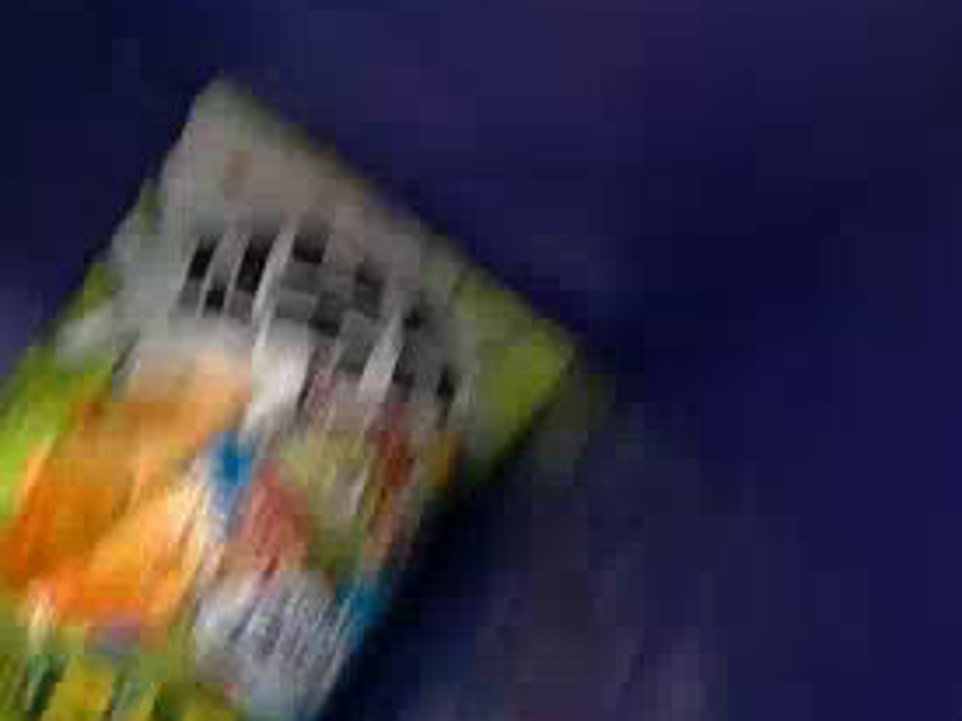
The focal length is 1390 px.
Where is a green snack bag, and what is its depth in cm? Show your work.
Position in the image: (190, 495)
Edge pixels: (5, 386), (377, 616)
Size in pixels = √((377 − 5)² + (616 − 386)²) = 437 px
Actual size ≈ 13.9 cm
Depth = focal length × actual size ÷ size in pixels = 1390 × 13.9 ÷ 437 = 44.2 cm
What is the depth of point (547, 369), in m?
0.46
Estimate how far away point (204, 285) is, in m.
0.44
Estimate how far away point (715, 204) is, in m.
0.39
